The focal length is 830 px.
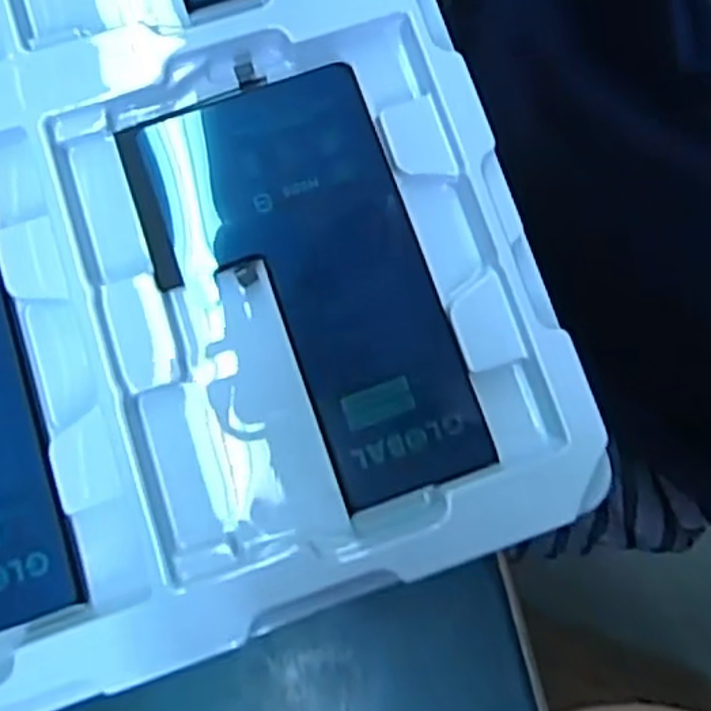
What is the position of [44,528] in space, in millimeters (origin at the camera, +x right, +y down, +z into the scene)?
(-74, 38, 204)

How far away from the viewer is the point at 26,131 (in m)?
0.198

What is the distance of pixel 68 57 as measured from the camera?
0.199m

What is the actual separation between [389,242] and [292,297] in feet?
0.092

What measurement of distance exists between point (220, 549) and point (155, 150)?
0.326 feet

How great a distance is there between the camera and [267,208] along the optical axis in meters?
0.209

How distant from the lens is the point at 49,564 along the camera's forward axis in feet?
0.671

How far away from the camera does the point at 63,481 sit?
205 millimetres

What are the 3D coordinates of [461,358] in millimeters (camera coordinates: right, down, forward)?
(26, -1, 213)

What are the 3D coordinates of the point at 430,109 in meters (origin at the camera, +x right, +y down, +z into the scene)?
(0.020, -0.066, 0.212)

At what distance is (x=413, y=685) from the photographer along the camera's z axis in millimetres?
319

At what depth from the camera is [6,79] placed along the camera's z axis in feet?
0.648

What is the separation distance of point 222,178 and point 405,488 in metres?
0.089

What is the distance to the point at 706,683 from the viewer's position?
1033 mm

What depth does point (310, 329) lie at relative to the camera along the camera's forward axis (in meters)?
0.211

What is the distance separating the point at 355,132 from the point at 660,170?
0.098 meters

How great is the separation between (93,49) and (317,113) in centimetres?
6.0
